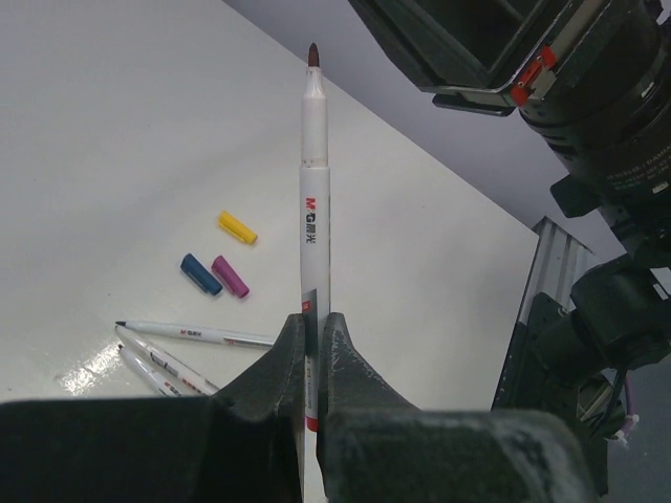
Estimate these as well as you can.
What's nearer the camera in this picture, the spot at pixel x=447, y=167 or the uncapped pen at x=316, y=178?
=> the uncapped pen at x=316, y=178
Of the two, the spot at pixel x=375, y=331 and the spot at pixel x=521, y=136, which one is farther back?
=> the spot at pixel x=521, y=136
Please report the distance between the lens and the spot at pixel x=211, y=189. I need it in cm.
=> roughly 41.6 cm
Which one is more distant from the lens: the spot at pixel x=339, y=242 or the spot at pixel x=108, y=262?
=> the spot at pixel x=339, y=242
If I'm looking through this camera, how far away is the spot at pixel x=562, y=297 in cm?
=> roughly 55.5 cm
